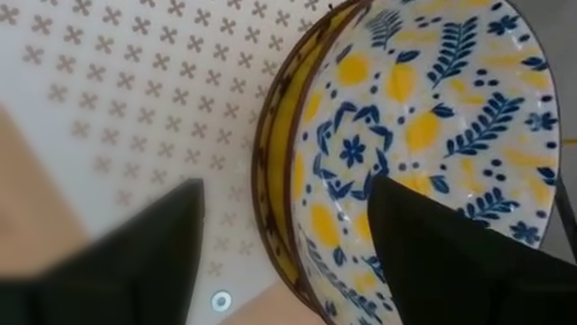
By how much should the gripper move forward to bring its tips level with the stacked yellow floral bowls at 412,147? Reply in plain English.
5.2 centimeters in the pointing direction.
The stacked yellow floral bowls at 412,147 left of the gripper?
nope
